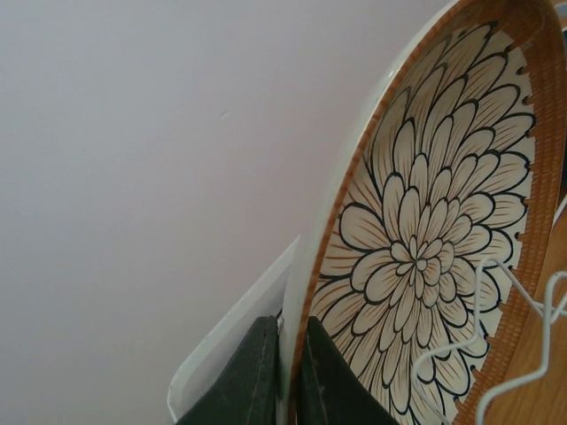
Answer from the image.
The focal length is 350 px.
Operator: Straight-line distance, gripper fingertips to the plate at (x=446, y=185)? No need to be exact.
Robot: Something like 0.11 m.
